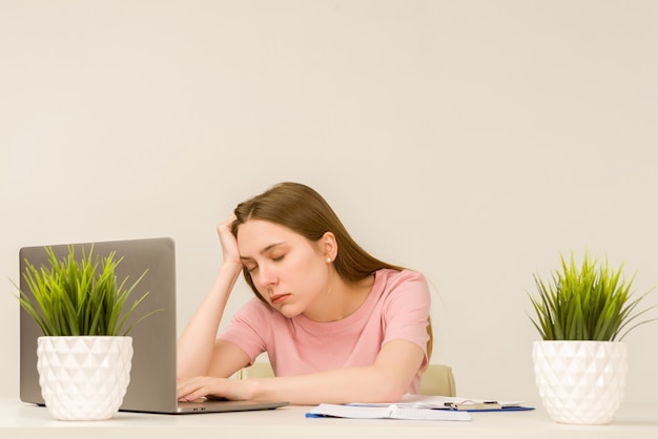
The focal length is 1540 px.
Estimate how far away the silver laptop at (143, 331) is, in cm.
206.5
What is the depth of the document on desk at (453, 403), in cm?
221.6
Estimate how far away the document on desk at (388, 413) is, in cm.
198.6
